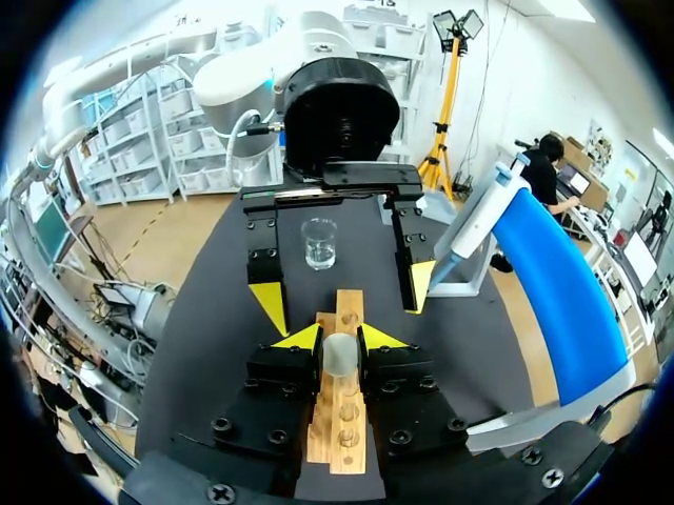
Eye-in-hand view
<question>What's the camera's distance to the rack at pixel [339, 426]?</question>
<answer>~17.2 centimetres.</answer>
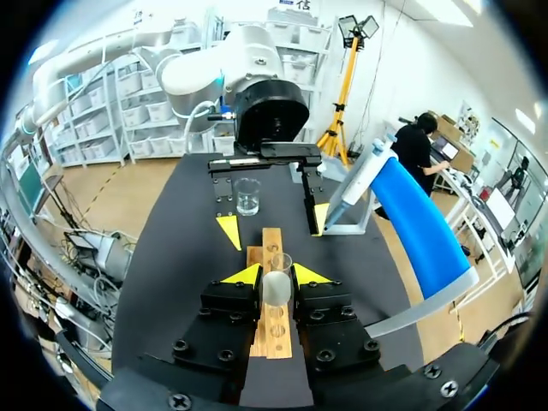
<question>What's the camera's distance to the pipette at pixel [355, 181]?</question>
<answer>~28.9 centimetres.</answer>
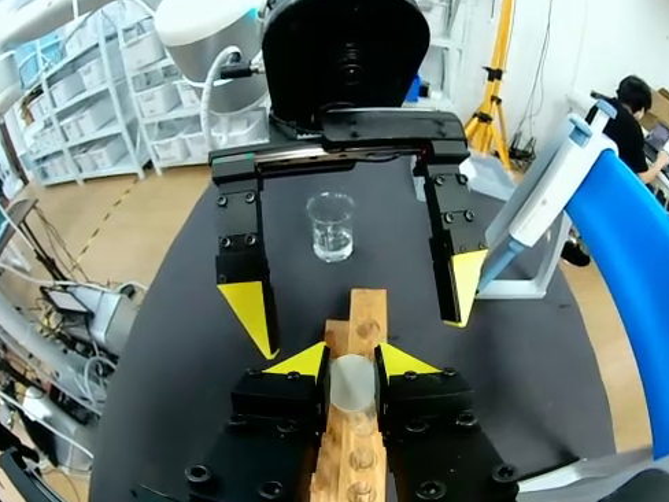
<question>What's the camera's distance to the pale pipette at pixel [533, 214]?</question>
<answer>~19.5 centimetres.</answer>
